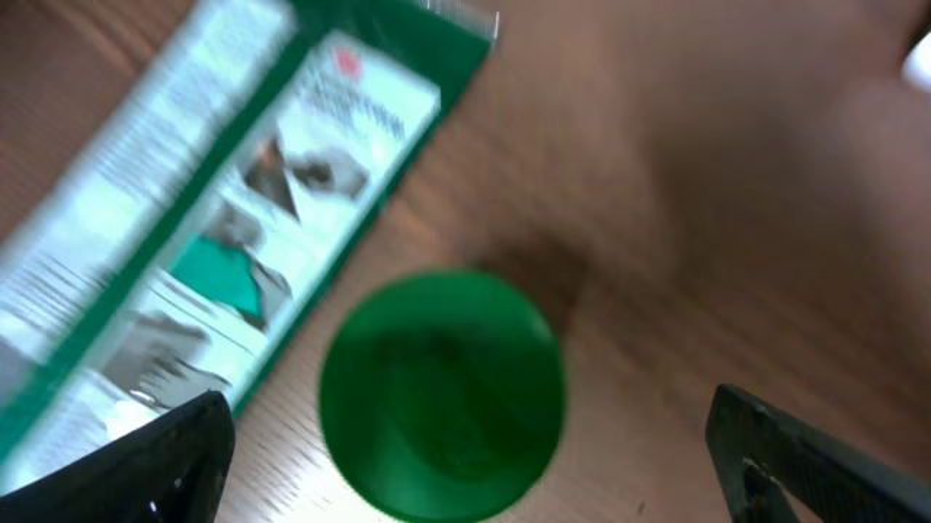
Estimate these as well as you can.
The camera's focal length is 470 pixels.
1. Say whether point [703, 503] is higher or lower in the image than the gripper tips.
lower
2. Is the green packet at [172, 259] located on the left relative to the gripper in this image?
yes
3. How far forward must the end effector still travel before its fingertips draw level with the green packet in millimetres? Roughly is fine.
111 millimeters
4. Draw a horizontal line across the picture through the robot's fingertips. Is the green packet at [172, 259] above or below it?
above
